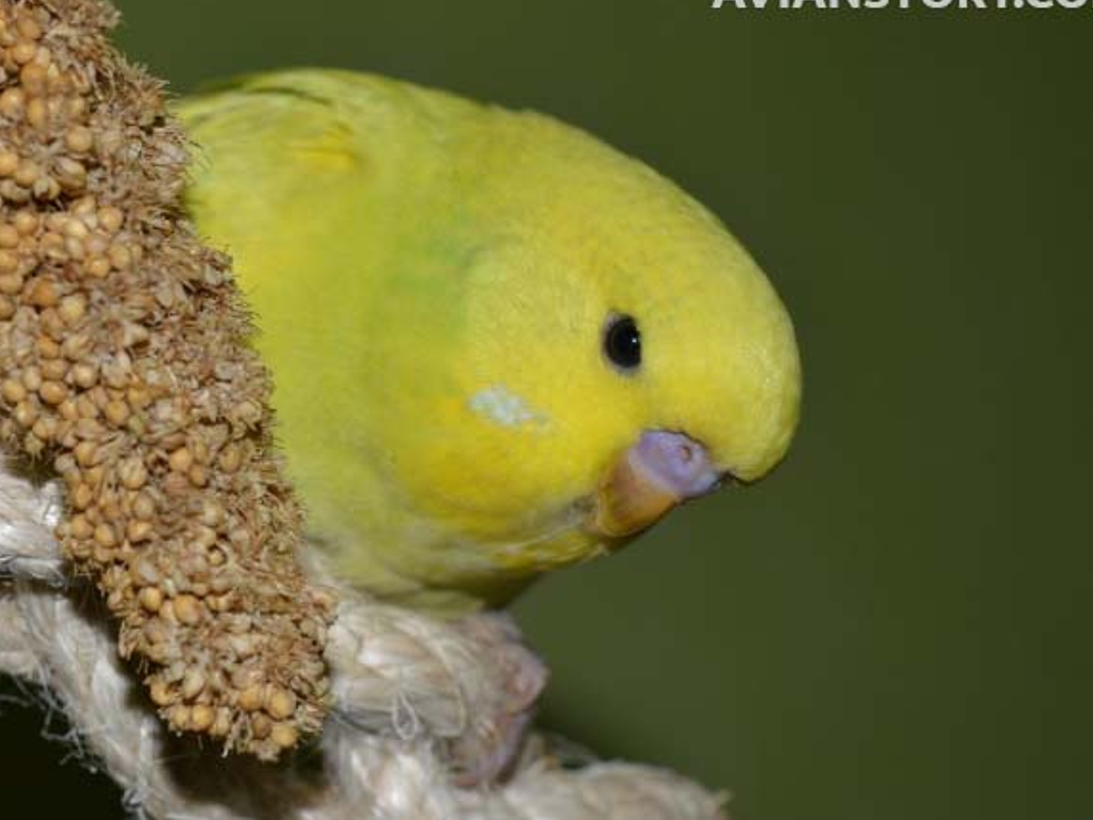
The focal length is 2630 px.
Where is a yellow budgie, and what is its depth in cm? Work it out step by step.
Location: (480, 331)
Opposite edges: (182, 117), (755, 476)
Apparent size = √((755 − 182)² + (476 − 117)²) = 676 px
Actual size ≈ 4.7 cm
Distance = focal length × actual size ÷ apparent size = 2630 × 4.7 ÷ 676 = 18.3 cm
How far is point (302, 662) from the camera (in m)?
0.143
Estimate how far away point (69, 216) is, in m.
0.137
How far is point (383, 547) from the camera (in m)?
0.188
